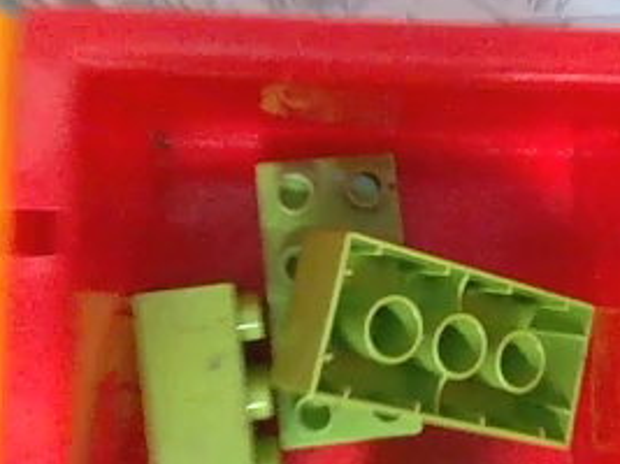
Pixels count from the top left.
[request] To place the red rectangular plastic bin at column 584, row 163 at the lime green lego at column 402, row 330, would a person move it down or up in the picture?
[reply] down
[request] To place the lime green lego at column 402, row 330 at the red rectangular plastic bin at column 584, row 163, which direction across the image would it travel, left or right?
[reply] right
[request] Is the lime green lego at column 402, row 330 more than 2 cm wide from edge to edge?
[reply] Yes
